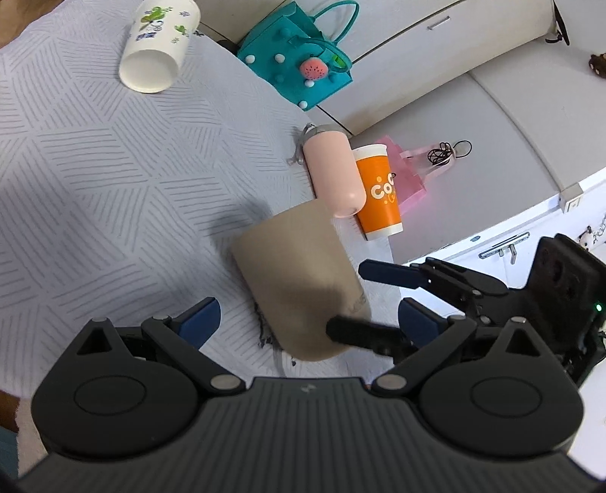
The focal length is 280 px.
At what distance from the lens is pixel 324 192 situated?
1.083ft

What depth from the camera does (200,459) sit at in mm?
35

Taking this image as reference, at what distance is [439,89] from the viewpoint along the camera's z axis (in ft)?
3.38

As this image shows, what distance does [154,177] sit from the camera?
178 mm

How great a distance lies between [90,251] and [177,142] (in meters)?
0.12

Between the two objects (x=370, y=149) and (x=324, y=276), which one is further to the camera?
(x=370, y=149)

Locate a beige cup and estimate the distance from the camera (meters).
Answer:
[299, 280], 0.172 meters

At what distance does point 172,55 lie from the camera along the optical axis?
16.4 centimetres

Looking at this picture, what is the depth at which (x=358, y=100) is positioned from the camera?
3.462 feet

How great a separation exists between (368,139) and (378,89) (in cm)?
25.0

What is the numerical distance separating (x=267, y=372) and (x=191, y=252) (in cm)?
10.3

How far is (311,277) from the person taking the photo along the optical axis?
17.2 centimetres

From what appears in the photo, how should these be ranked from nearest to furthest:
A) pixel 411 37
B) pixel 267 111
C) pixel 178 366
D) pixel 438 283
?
1. pixel 178 366
2. pixel 438 283
3. pixel 267 111
4. pixel 411 37

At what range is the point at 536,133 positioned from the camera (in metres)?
0.70

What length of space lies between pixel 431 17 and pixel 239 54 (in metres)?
0.67

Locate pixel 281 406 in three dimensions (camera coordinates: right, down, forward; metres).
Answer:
(-0.005, 0.037, 0.052)

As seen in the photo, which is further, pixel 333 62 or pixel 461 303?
pixel 333 62

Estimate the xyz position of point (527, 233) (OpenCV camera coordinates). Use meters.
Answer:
(0.793, -0.002, 0.789)

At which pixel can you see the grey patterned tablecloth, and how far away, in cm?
(94, 170), 14.0 cm
